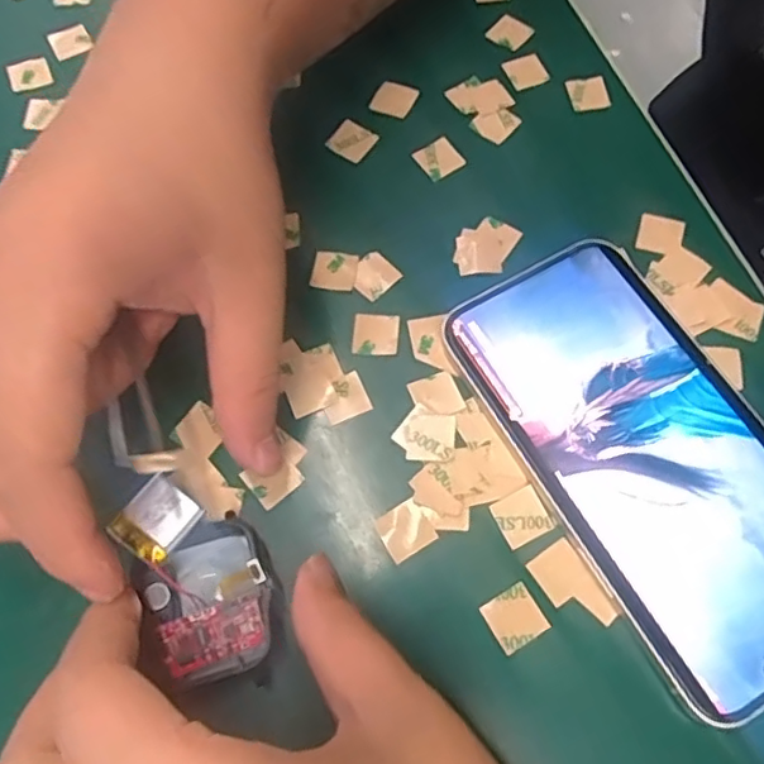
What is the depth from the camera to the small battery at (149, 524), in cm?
20.5
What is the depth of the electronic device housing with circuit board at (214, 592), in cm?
20.4
